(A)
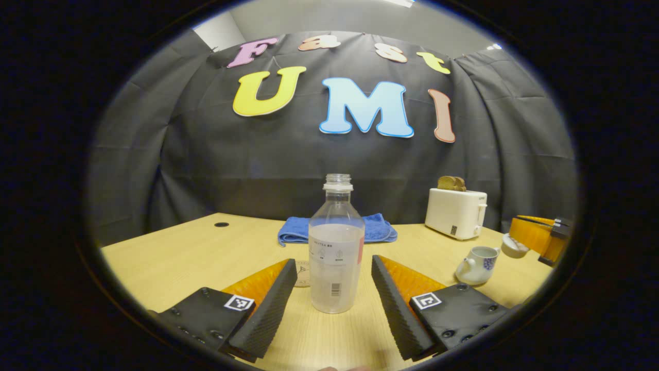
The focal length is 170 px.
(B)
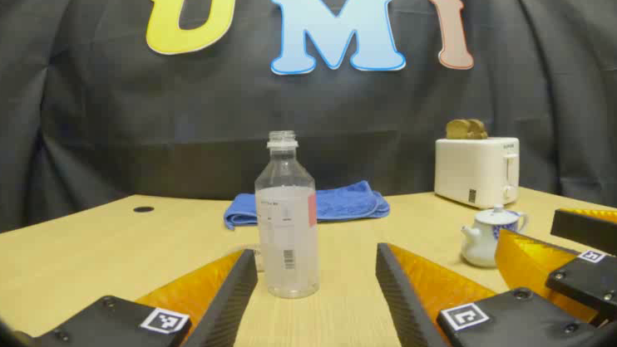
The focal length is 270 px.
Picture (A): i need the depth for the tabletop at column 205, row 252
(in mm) 293mm
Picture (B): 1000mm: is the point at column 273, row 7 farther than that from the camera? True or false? false
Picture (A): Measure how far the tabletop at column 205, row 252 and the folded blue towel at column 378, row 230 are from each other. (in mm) 496mm
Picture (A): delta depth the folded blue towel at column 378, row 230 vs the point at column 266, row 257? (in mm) 145mm
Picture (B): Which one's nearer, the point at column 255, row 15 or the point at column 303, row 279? the point at column 303, row 279
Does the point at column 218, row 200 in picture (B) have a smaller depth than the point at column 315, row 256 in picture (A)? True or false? false
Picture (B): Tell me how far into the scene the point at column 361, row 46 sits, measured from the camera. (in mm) 641mm
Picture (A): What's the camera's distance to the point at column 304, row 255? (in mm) 363mm
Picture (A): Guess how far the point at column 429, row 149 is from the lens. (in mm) 579mm
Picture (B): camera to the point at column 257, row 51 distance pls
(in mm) 648mm
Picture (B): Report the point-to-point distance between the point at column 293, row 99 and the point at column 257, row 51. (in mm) 188mm
